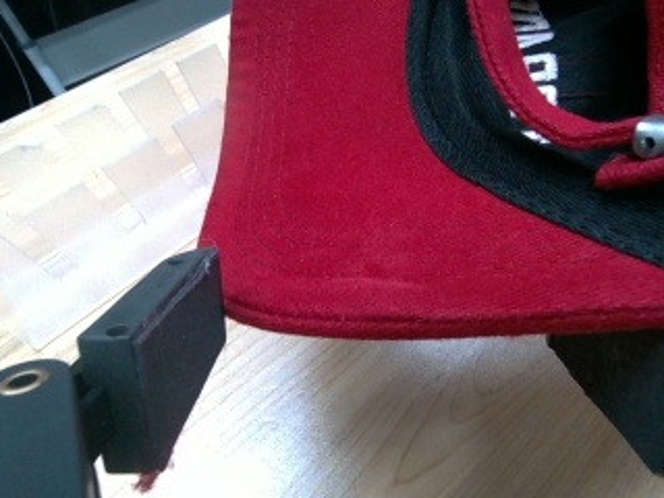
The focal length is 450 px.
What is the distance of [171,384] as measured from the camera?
0.250 feet

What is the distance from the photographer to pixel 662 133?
0.356ft

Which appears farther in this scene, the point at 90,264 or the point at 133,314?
the point at 90,264

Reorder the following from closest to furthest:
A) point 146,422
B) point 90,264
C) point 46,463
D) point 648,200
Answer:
point 46,463 → point 146,422 → point 648,200 → point 90,264

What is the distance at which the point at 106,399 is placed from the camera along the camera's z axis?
2.66 inches

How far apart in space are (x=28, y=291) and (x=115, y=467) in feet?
0.59

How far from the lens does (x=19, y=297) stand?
0.21 m

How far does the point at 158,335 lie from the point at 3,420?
2.2cm

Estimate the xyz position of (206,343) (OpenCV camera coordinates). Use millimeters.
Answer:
(-25, 19, 90)

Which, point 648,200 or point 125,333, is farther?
point 648,200

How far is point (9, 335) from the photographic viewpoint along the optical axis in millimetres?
234

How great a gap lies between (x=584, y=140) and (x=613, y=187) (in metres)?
0.02

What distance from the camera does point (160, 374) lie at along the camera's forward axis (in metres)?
0.07

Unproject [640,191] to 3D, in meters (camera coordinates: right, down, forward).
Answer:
(0.076, -0.014, 0.108)

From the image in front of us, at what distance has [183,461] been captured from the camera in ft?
0.66

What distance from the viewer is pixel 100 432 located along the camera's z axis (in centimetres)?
6.6

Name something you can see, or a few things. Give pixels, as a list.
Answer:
- clear rack [61, 208]

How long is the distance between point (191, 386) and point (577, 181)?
0.361ft
